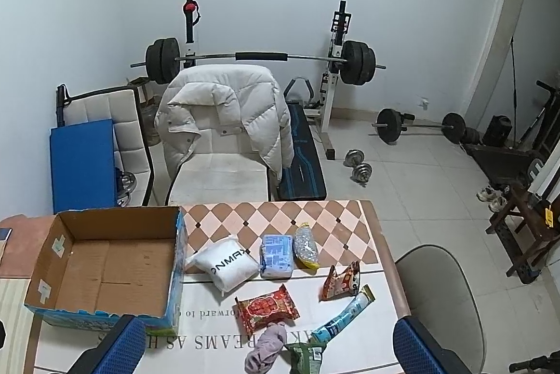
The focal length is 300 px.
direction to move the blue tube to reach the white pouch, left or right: left
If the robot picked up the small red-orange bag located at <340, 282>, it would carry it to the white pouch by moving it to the left in the frame.
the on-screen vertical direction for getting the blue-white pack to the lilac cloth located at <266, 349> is down
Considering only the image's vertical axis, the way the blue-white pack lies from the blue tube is up.
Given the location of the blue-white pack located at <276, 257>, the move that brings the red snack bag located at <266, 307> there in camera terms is 0.02 m right, 0.09 m up and 0.07 m forward.
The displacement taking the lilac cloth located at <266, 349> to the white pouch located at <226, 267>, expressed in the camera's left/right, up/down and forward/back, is 0.08 m left, 0.14 m up and 0.09 m forward.
